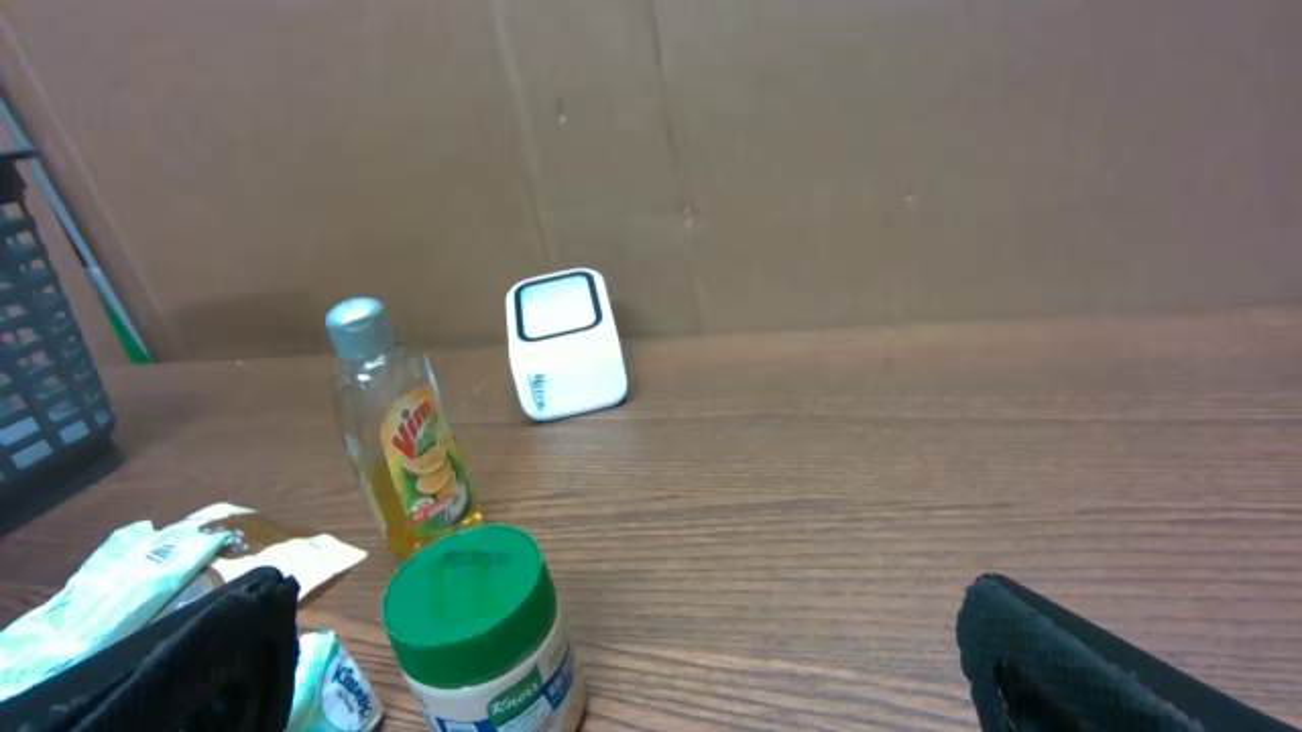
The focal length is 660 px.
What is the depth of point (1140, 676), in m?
0.064
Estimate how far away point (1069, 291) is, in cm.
53.9
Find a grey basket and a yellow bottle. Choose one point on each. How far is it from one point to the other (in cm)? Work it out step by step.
Grey basket: at (55, 413), depth ≈ 55.9 cm
Yellow bottle: at (413, 474), depth ≈ 37.6 cm
Gap across the image ≈ 37.3 cm
Depth gap = 55.9 - 37.6 = 18.3 cm
Distance = sqrt(gap across the image^2 + depth gap^2) = sqrt(37.3^2 + 18.3^2) = 41.5 cm
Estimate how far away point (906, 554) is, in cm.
34.5
